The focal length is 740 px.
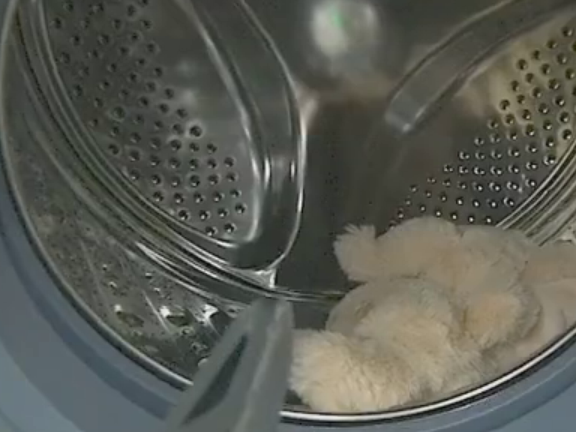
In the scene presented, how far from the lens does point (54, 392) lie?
313 millimetres

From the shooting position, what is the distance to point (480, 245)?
0.541 meters

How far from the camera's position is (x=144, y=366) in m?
0.396

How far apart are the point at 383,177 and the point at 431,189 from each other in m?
0.045

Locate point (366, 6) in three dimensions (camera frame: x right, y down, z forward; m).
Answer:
(0.063, -0.166, 0.602)

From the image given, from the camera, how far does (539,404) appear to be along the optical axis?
1.190 ft

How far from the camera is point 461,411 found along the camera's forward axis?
0.393m

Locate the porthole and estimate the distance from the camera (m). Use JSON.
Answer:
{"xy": [428, 326], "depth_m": 0.478}

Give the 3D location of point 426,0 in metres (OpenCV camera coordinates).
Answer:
(0.110, -0.173, 0.597)

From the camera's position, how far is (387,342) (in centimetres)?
46.6

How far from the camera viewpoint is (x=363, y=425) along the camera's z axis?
412mm

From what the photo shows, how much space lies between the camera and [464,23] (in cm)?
60.3
